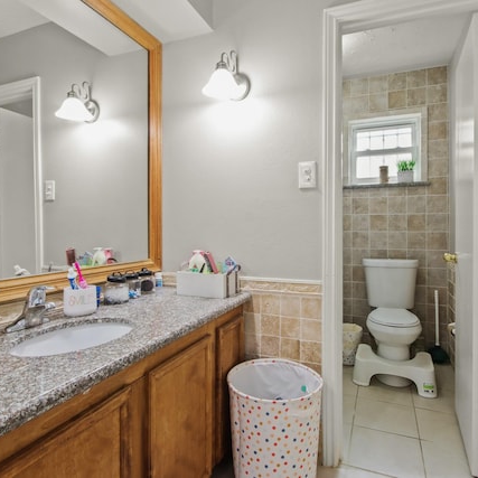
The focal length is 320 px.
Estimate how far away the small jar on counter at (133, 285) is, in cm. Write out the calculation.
Edges: (131, 272), (135, 298)
Actual size ~ 12.3 cm
Size in pixels = sqrt((135 - 131)**2 + (298 - 272)**2) = 26 px
Distance = focal length * actual size / size in pixels = 320 * 12.3 / 26 = 151.4 cm
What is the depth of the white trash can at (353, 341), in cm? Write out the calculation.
Edges: (352, 323), (351, 365)
Actual size ~ 33.4 cm
Size in pixels = sqrt((352 - 351)**2 + (365 - 323)**2) = 42 px
Distance = focal length * actual size / size in pixels = 320 * 33.4 / 42 = 254.5 cm
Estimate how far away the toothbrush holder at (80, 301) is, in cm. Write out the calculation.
Edges: (62, 300), (97, 300)
Actual size ~ 12.9 cm
Size in pixels = 97 - 62 = 35 px
Distance = focal length * actual size / size in pixels = 320 * 12.9 / 35 = 117.9 cm
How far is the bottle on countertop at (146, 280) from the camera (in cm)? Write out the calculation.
Edges: (146, 267), (147, 293)
Actual size ~ 12.7 cm
Size in pixels = sqrt((147 - 146)**2 + (293 - 267)**2) = 26 px
Distance = focal length * actual size / size in pixels = 320 * 12.7 / 26 = 156.3 cm
